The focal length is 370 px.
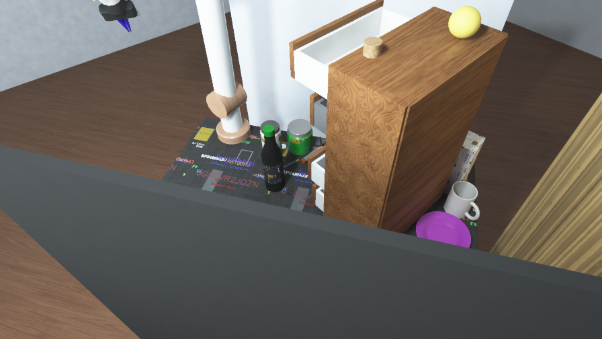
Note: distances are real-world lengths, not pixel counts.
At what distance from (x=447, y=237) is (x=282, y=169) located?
49.1 centimetres

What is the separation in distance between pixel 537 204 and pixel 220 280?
1.01 meters

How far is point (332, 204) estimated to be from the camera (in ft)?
3.07

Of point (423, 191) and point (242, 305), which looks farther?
point (423, 191)

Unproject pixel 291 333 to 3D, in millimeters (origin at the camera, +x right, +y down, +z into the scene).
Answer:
(-20, 335, 752)

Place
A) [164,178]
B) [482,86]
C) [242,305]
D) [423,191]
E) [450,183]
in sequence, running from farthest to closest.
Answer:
[164,178], [450,183], [423,191], [482,86], [242,305]

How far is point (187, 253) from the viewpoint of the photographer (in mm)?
598

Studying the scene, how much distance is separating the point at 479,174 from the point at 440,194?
1281 millimetres

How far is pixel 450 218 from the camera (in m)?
1.03

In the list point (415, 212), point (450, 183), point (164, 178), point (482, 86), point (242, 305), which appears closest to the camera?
point (242, 305)

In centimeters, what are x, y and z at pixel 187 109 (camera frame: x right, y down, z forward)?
(-81.8, -43.2, 265.0)

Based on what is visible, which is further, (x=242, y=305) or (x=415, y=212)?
(x=415, y=212)

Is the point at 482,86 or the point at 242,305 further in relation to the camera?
the point at 482,86

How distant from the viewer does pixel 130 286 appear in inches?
32.36

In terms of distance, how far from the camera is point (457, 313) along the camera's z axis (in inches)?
19.33

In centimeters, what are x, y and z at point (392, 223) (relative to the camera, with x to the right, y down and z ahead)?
(21.8, 12.9, 88.3)

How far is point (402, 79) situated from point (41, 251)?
2.06 metres

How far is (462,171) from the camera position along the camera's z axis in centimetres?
100.7

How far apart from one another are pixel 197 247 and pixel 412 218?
630mm

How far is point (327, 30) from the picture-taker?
31.19 inches

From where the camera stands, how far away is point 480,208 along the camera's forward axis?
2.01m

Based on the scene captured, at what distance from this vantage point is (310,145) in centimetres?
120.4

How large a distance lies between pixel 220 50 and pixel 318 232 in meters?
0.75
